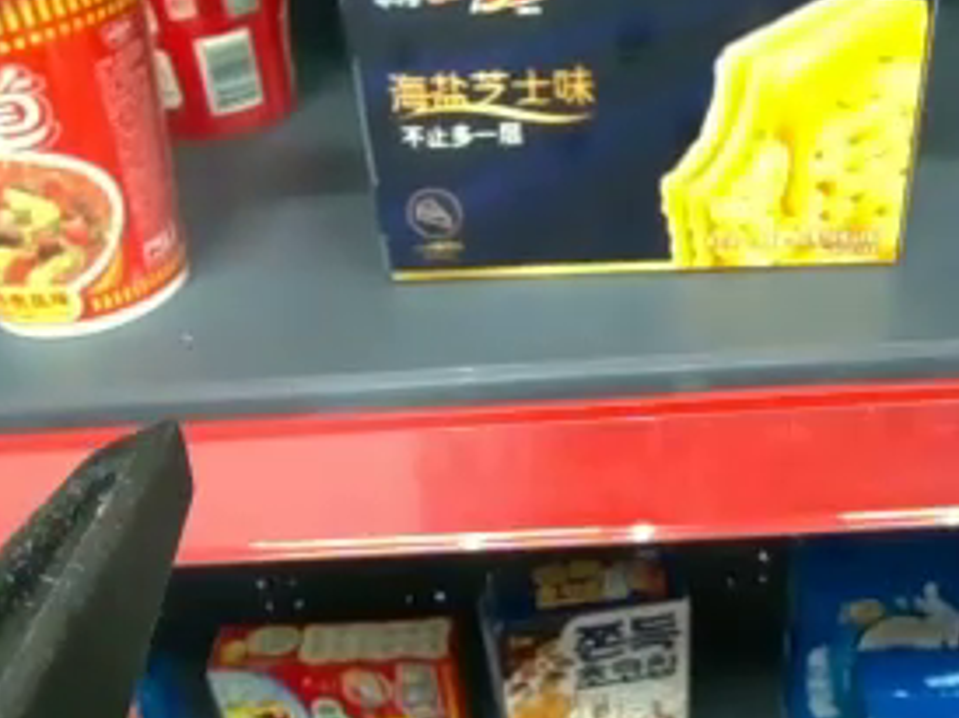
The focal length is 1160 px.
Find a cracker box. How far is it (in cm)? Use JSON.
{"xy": [638, 68], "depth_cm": 31.6}
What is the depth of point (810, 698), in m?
0.696
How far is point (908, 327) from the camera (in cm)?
32.8
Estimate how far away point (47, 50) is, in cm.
29.8
